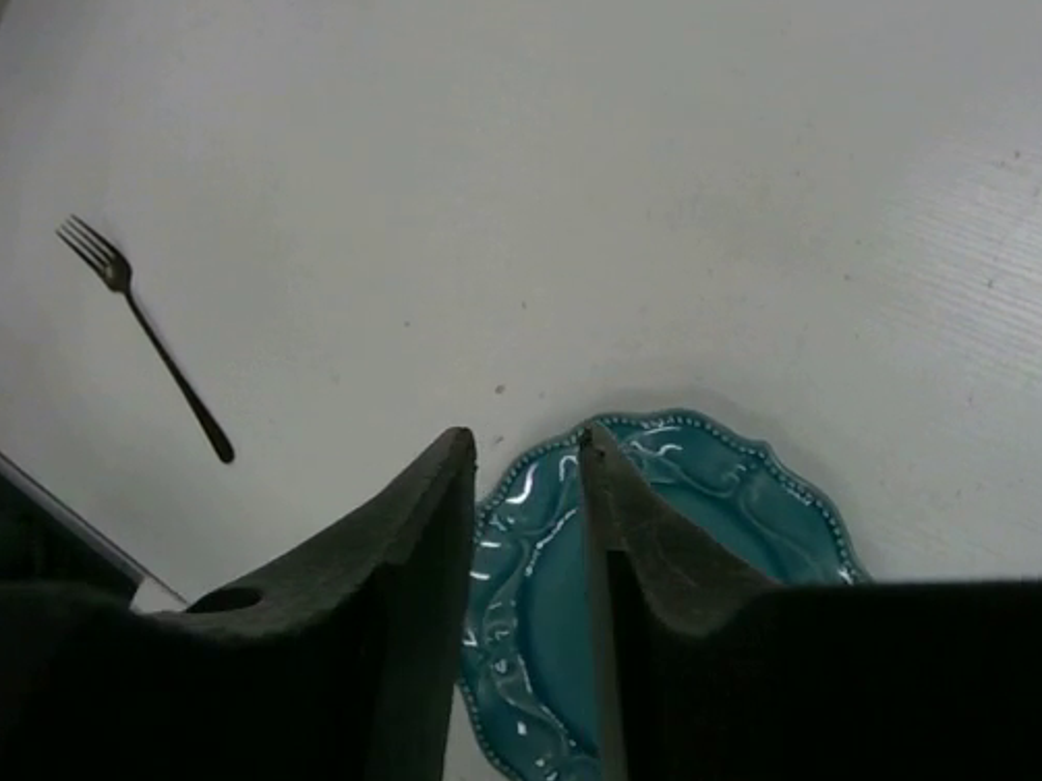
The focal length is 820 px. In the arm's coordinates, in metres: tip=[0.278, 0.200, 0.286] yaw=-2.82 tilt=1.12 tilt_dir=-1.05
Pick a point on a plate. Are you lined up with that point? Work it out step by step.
Plate: pixel (525, 670)
Spot straight below the gripper: (744, 475)
Error right in the image ≈ -0.113 m
Error up in the image ≈ -0.091 m
Image right, in the arm's axes = (cos(yaw), sin(yaw)) = (cos(-2.82), sin(-2.82)) = (-0.949, -0.316)
Image up, in the arm's axes = (-sin(yaw), cos(yaw)) = (0.316, -0.949)
Move = error right × image right + error up × image up = -0.113 × (-0.949, -0.316) + (-0.091) × (0.316, -0.949) = (0.078, 0.122) m
Goal = tip + move = (0.278, 0.200) + (0.078, 0.122) = (0.356, 0.322) m
Distance to move = √(0.078² + 0.122²) = 0.145 m
Lined up (within 0.02 m)? 0.145 ≥ 0.02, so no
